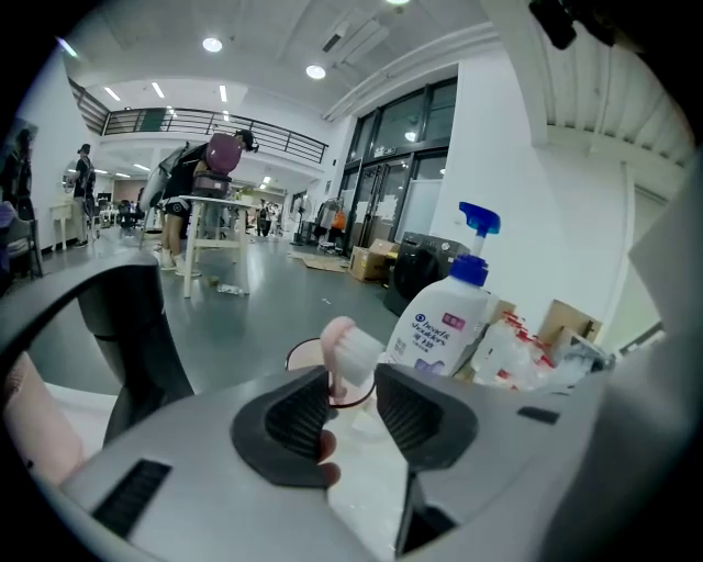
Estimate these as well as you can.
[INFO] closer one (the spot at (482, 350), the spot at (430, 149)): The spot at (482, 350).
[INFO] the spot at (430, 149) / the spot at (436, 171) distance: 0.43 m.
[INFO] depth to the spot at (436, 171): 2.40 m.
